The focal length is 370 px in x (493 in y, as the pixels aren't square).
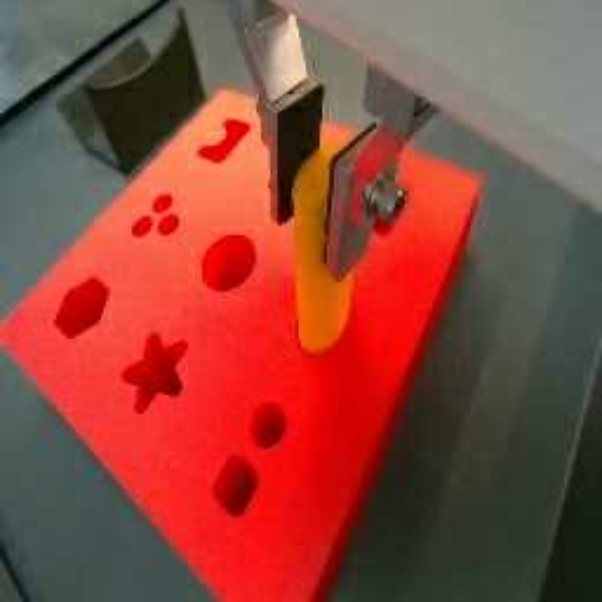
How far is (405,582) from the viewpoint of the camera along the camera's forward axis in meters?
0.182

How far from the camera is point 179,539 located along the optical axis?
0.523 feet

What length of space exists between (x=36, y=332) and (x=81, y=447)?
0.063 meters

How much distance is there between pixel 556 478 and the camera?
19.3 centimetres

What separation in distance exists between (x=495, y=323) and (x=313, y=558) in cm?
16.9

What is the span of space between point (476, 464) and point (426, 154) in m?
0.210

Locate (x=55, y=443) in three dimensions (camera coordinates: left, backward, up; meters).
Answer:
(0.161, -0.246, -0.071)

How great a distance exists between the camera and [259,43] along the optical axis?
11.5 centimetres

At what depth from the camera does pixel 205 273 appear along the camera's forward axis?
237 mm

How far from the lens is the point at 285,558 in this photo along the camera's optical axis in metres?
0.151

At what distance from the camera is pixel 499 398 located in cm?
21.8

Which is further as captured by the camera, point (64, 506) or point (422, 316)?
point (64, 506)

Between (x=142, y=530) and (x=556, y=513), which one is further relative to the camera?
(x=142, y=530)

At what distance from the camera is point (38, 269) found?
332 mm

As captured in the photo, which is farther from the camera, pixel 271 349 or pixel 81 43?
pixel 81 43

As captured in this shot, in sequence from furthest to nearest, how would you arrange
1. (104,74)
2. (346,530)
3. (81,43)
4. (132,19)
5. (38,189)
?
(132,19), (81,43), (104,74), (38,189), (346,530)

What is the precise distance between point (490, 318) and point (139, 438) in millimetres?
221

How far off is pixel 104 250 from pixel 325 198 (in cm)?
18.5

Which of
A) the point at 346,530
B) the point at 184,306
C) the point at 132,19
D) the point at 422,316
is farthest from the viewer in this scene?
the point at 132,19

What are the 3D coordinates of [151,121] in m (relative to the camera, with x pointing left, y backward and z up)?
(0.152, -0.391, 0.146)

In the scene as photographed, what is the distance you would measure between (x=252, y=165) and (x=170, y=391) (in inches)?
5.31

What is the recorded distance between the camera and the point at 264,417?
7.41 inches

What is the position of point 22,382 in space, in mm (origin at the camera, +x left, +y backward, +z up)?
(205, -275, -44)
